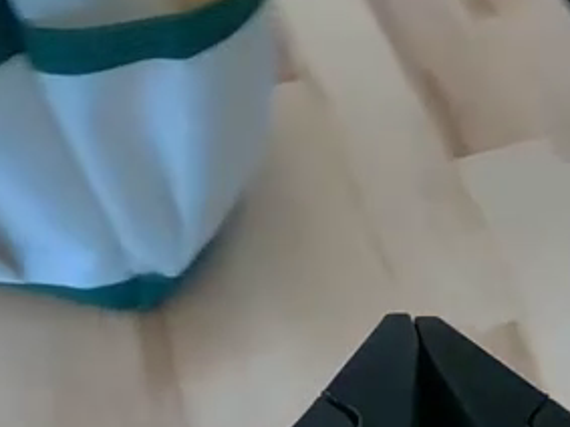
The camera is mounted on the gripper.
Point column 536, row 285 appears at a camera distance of nine inches.
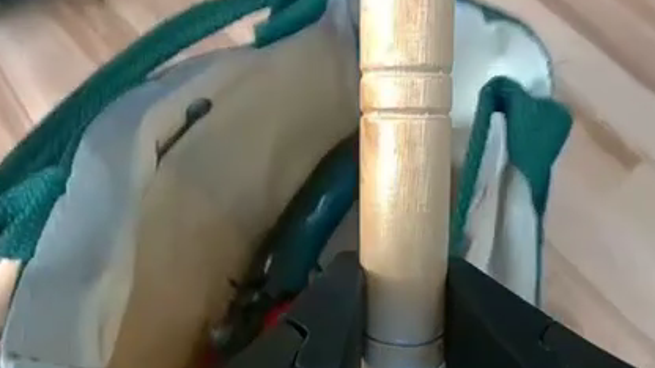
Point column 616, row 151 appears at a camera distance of twelve inches.
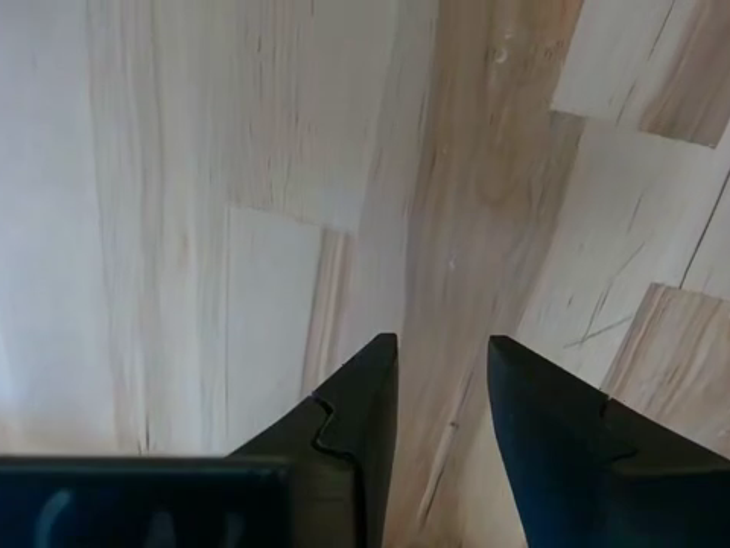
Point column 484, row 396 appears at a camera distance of seven inches.
